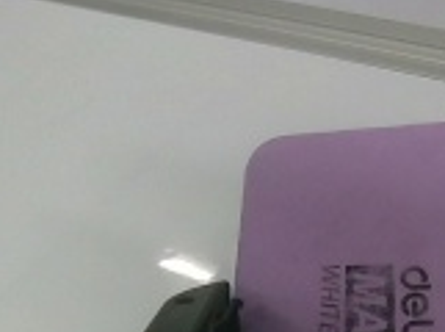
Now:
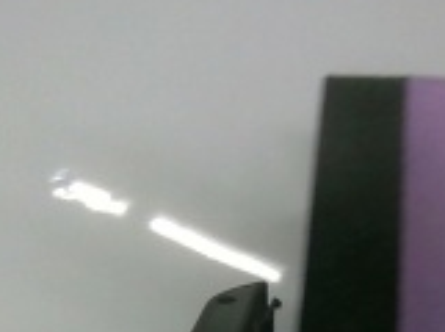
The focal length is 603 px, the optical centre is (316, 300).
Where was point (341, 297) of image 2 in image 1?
moved
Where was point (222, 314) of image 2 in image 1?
on the gripper
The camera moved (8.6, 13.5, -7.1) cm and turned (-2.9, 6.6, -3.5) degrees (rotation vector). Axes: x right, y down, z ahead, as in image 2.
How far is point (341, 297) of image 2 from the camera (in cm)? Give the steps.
Match in image 1: it moved, so can't triangulate
Depth ≈ 8.9 cm
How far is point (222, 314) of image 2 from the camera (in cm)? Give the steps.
Match in image 1: it moves with the camera, so can't triangulate
Depth ≈ 9.1 cm
